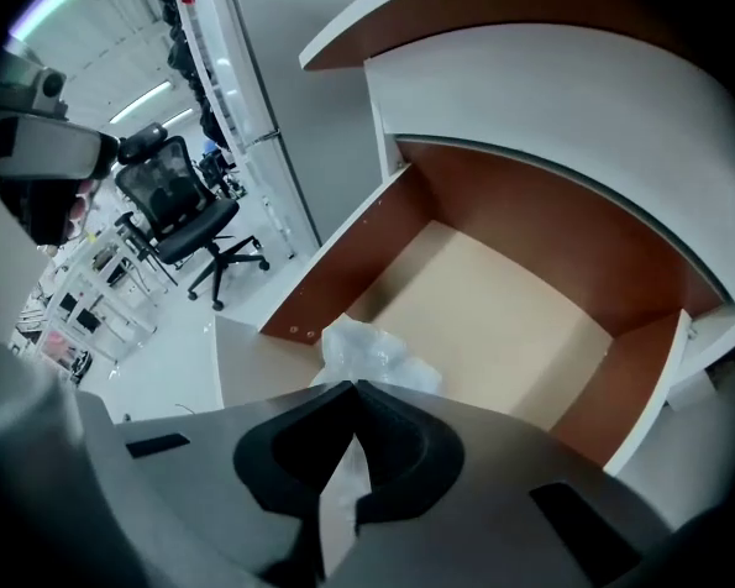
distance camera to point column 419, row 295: 23.0cm
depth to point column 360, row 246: 21.6cm
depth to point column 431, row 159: 15.6cm
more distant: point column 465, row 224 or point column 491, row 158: point column 465, row 224
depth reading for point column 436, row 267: 23.1cm
